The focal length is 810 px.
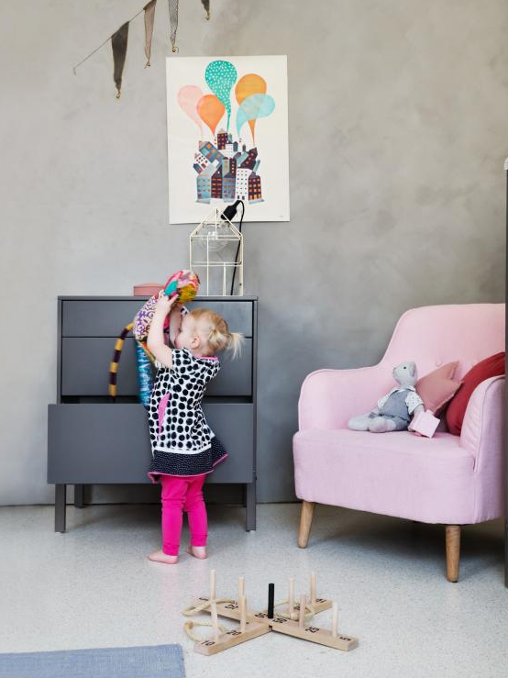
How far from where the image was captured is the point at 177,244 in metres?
3.36

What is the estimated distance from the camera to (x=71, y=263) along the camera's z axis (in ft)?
10.9

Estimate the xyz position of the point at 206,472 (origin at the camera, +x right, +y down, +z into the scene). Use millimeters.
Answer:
(-151, 428, 2604)

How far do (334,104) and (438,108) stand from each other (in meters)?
0.44

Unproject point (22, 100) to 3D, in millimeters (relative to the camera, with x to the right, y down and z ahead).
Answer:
(-938, -966, 3294)

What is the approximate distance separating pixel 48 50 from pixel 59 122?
293 millimetres

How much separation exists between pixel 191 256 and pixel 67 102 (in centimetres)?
81

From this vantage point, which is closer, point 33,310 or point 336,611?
point 336,611

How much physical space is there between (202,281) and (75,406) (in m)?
0.85

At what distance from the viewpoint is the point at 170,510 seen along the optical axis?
2557mm

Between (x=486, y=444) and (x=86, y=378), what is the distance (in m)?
1.40

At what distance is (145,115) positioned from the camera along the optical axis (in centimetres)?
334

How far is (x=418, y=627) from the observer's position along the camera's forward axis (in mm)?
1947

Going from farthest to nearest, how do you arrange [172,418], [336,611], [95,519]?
[95,519], [172,418], [336,611]

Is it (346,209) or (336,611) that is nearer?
(336,611)

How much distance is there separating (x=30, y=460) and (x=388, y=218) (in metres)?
1.78

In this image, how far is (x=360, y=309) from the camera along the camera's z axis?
135 inches

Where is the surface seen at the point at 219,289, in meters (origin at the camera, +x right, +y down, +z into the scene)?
(-0.14, -0.20, 3.36)

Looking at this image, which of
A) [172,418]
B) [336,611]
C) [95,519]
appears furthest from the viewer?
[95,519]

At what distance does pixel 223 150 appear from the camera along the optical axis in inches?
132

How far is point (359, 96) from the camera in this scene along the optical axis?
11.2 feet

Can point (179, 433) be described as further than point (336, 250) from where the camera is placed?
No

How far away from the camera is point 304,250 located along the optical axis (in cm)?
342
